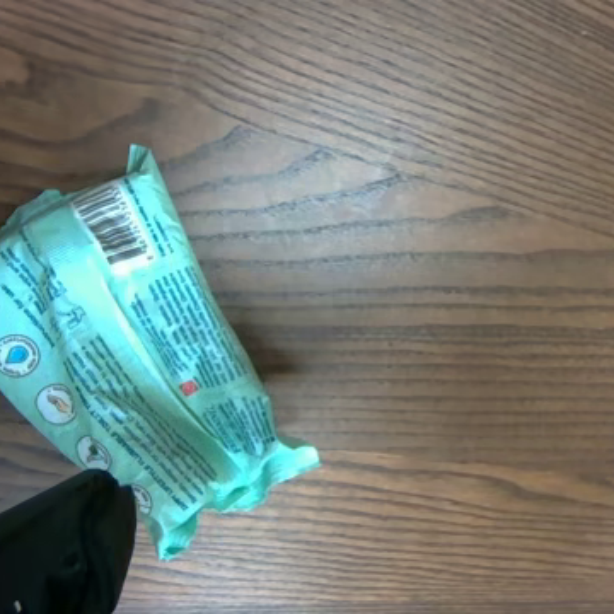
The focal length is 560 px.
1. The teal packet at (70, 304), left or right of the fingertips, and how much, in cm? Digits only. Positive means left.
+9.5
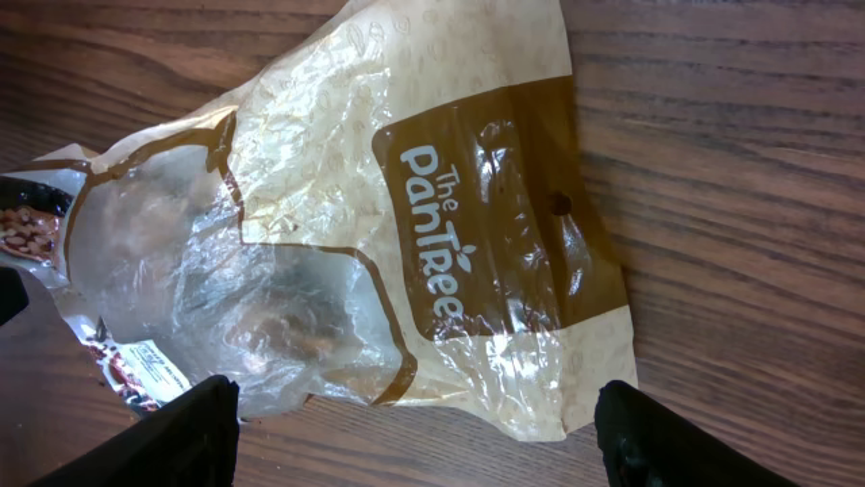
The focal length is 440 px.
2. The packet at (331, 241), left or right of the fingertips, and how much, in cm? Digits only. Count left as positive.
+3.1
